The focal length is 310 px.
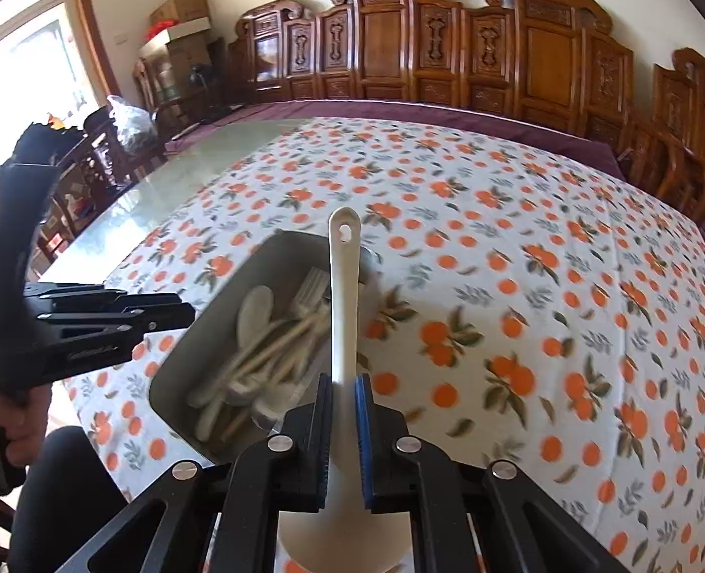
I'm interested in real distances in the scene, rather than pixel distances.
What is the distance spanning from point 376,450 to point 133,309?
0.17 meters

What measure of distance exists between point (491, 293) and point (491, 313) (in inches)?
1.00

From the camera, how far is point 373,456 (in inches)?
2.90

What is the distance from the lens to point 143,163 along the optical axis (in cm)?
139.3

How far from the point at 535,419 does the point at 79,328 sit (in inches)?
12.10

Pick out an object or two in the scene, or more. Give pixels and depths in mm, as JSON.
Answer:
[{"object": "white ladle", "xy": [344, 291], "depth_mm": 131}]

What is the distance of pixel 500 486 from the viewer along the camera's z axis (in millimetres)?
56

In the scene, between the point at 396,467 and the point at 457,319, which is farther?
the point at 457,319

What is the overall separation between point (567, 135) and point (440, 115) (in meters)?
0.50

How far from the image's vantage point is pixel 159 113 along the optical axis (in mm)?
1283

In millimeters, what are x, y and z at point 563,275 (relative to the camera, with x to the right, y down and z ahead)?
(238, -17, 289)

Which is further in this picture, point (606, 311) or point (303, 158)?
point (303, 158)

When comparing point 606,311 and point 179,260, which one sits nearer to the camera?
point 606,311

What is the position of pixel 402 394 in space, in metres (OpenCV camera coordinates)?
(0.040, 0.084, 0.231)

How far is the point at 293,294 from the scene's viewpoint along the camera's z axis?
314 millimetres

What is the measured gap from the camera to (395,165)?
0.48 metres

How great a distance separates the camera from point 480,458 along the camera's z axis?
0.19 m

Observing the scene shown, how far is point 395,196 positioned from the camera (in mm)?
417
